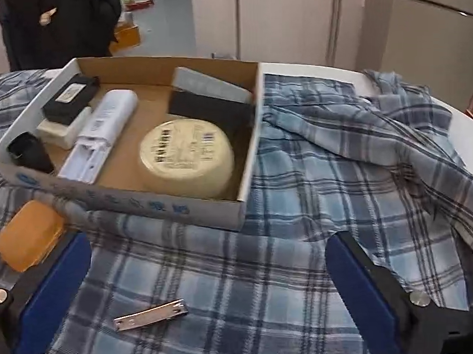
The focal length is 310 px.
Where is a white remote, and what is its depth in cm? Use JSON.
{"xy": [102, 133], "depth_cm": 28.8}
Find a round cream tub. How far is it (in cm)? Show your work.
Position in the image: (186, 160)
Edges: (138, 151), (233, 162)
Size in the image = √((233 − 138)² + (162 − 151)²) = 96 px
Physical size ≈ 6.9 cm
Distance from the camera = focal length × physical size / size in the image = 310 × 6.9 / 96 = 22.3 cm
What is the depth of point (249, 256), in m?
0.199
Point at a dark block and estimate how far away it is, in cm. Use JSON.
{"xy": [211, 106], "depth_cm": 24.4}
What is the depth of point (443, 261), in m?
0.178
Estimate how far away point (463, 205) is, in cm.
18.2
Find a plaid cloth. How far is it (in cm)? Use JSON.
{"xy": [232, 338], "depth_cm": 16.5}
